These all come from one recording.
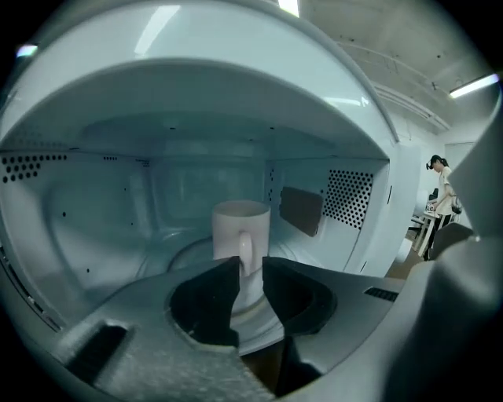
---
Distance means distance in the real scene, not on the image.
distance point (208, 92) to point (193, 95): 0.5 in
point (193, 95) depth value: 2.6 in
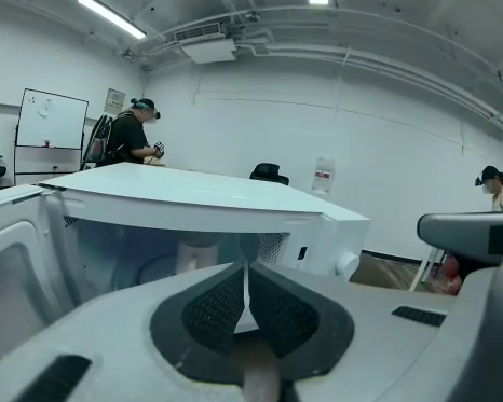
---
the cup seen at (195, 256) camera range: 10.4 in
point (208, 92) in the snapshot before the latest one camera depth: 2.5 in
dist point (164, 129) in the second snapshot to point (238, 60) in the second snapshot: 80.1 in
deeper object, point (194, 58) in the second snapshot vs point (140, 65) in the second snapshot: Point (140, 65) in the second snapshot
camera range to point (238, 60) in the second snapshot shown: 92.1 in
